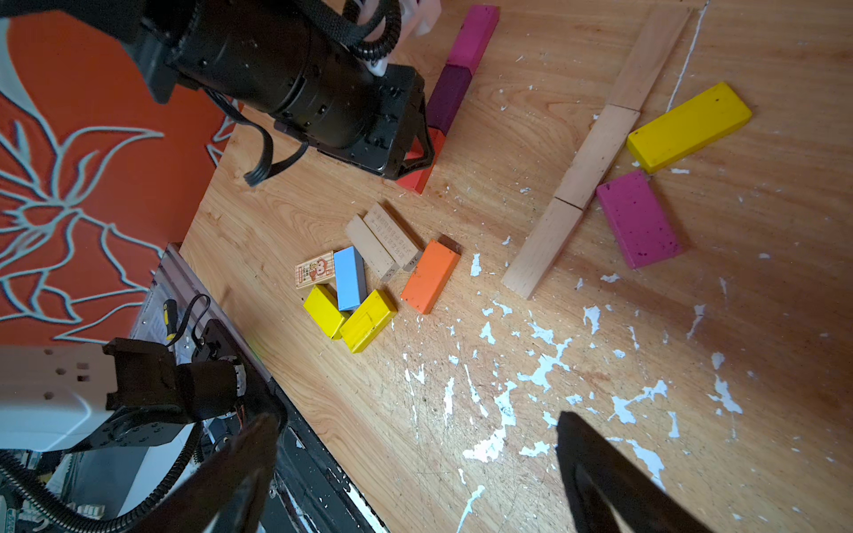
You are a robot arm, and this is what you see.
The Euclidean distance from the gripper fingertips to the magenta block located at x=638, y=220 is 20.4 cm.
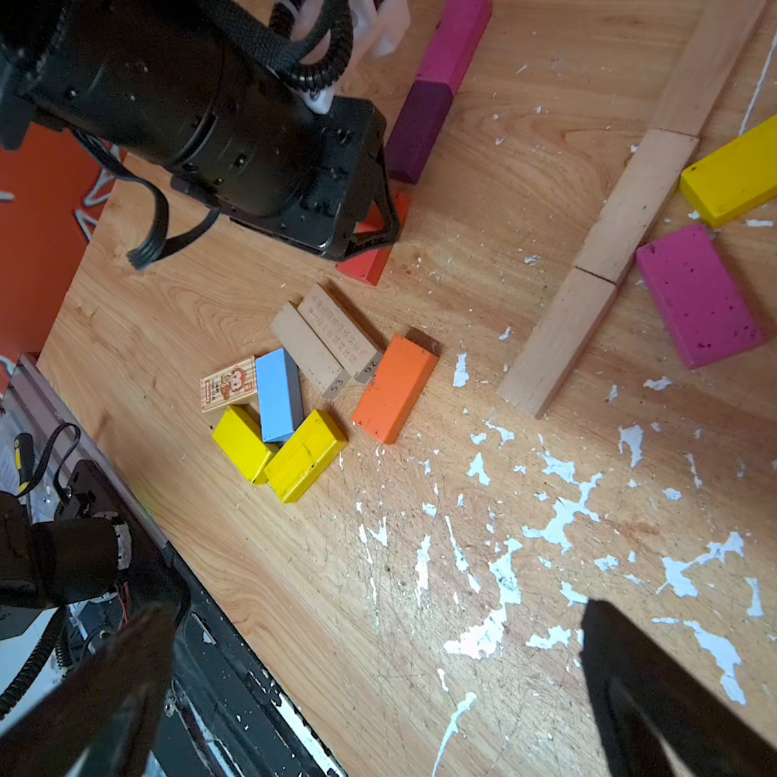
The Euclidean distance from the gripper fingertips to the purple block located at x=696, y=295 is 20.4 cm.
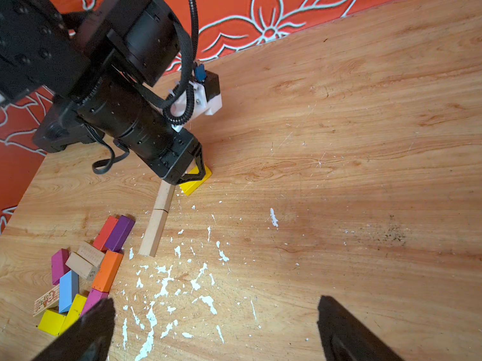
The Euclidean distance from the gripper fingertips to the magenta block located at x=60, y=269 is 44.9 cm.
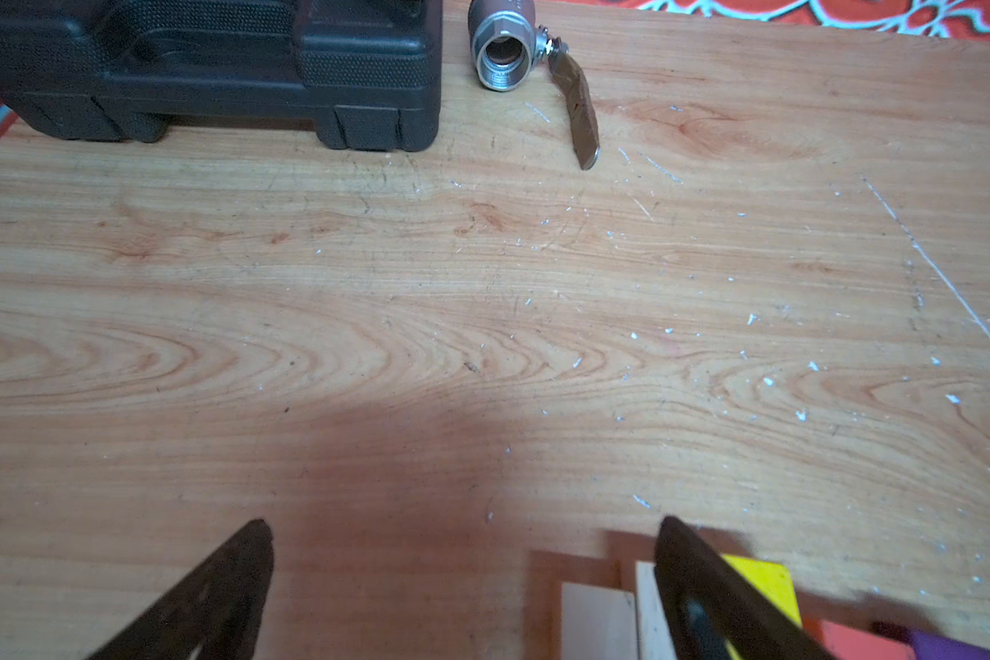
The Euclidean distance from the gripper fingertips to the yellow block located at x=767, y=575 is 11.5 cm.
